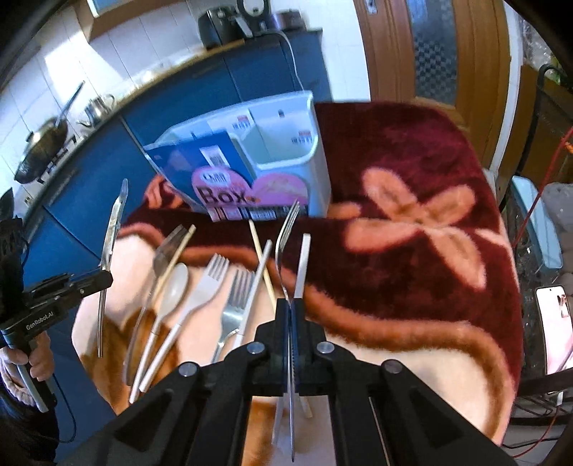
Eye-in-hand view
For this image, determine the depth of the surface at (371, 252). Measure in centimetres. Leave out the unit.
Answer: 17.8
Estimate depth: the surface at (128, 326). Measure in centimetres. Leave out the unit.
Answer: 20.4
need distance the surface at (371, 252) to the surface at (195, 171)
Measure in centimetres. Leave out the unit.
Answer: 17.6
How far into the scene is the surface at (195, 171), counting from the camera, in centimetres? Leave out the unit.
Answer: 18.6
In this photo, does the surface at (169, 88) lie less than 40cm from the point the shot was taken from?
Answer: nope
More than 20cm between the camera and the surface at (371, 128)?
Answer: yep
